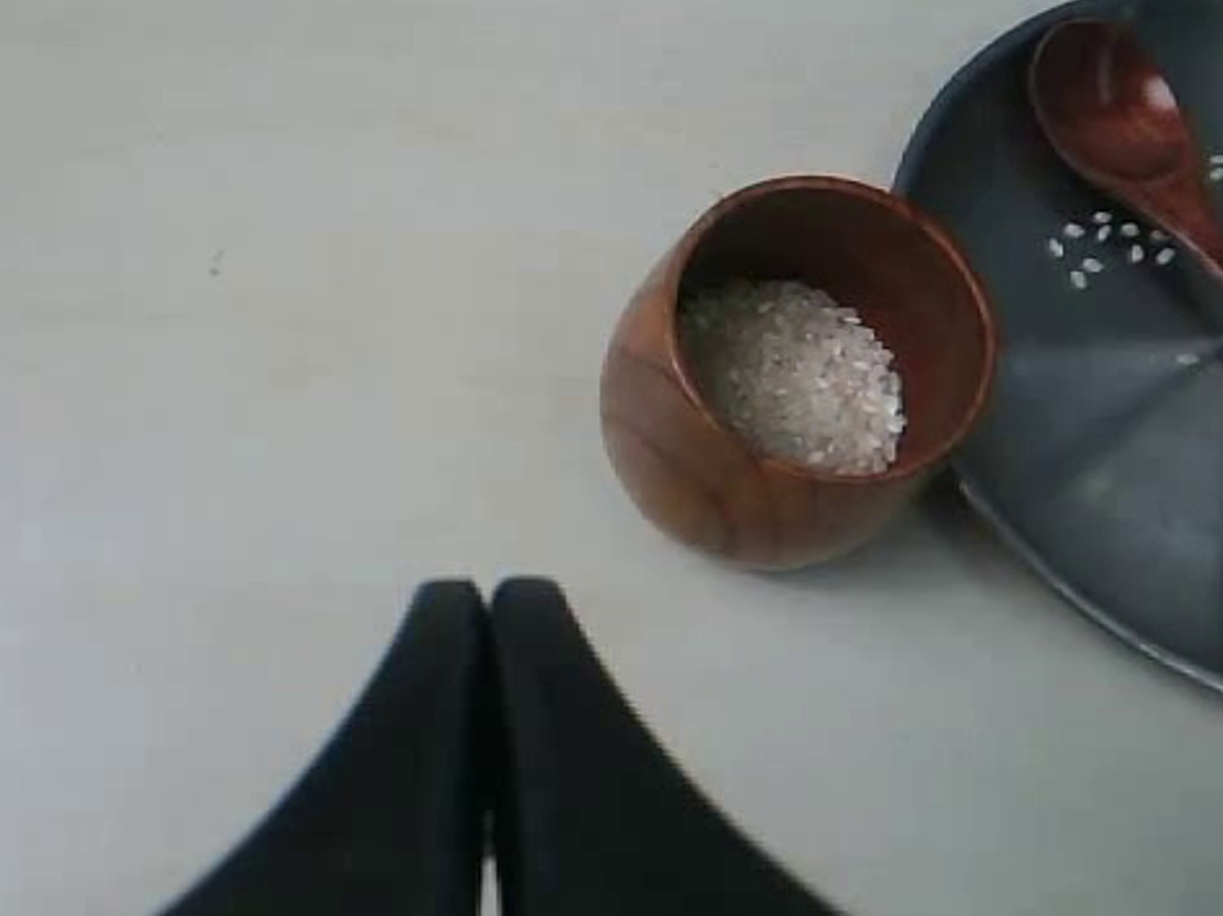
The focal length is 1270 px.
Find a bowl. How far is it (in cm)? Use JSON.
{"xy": [857, 241], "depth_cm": 27.8}
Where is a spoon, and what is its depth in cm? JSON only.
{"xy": [1105, 104], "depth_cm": 35.9}
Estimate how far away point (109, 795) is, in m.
0.280
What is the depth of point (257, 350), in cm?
32.3
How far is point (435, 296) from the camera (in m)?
0.332
